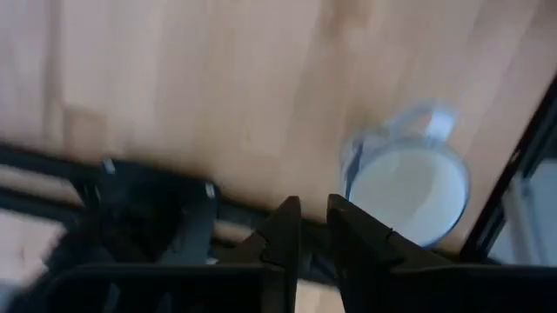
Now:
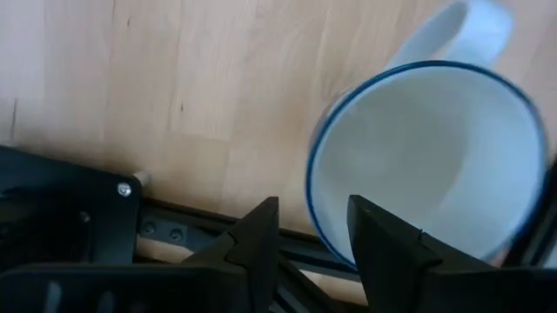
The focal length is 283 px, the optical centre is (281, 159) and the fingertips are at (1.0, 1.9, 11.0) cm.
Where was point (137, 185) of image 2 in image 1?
[218, 189]
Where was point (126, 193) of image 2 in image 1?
[212, 197]
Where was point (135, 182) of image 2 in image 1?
[216, 187]
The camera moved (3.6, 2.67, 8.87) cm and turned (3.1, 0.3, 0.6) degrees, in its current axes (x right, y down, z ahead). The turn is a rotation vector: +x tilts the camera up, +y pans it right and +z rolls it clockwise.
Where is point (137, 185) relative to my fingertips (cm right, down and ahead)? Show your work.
Same point in image 1: (218, 189)
Lens distortion: small
Corrected for the turn = (218, 189) rotated by (-3.1, -0.3, -0.6) degrees = (216, 205)
Shift in x = 216 - 137 = 79 px
Pixels from centre = 216 - 281 = -65 px
Depth = (focal length * move right - pixels from centre * move ahead) / shift = (283 * 3.6 - (-65) * 8.87) / 79 = (1018.8 - (-576.55)) / 79 = 1595.35 / 79 = 20.2 cm
Right of the camera = (x - centre x) * depth / focal length = (137 - 281) * 20.2 / 283 = -10.3 cm
Down from the camera = (y - centre y) * depth / focal length = (185 - 159) * 20.2 / 283 = 1.9 cm
Offset = (right, down, depth) - fingertips = (-10.3, 1.9, 20.2) - (1.0, 1.9, 11.0) = (-11.3, 0.0, 9.2) cm
If I closed now, would that point be between the fingertips? no
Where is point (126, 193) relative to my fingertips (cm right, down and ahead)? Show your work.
Same point in image 1: (212, 197)
Lens distortion: small
Corrected for the turn = (212, 197) rotated by (-3.1, -0.3, -0.6) degrees = (210, 214)
Shift in x = 210 - 126 = 84 px
Pixels from centre = 210 - 281 = -71 px
Depth = (focal length * move right - pixels from centre * move ahead) / shift = (283 * 3.6 - (-71) * 8.87) / 84 = (1018.8 - (-629.77)) / 84 = 1648.57 / 84 = 19.6 cm
Right of the camera = (x - centre x) * depth / focal length = (126 - 281) * 19.6 / 283 = -10.7 cm
Down from the camera = (y - centre y) * depth / focal length = (193 - 159) * 19.6 / 283 = 2.4 cm
Offset = (right, down, depth) - fingertips = (-10.7, 2.4, 19.6) - (1.0, 1.9, 11.0) = (-11.7, 0.5, 8.6) cm
If I closed now, would that point be between the fingertips? no
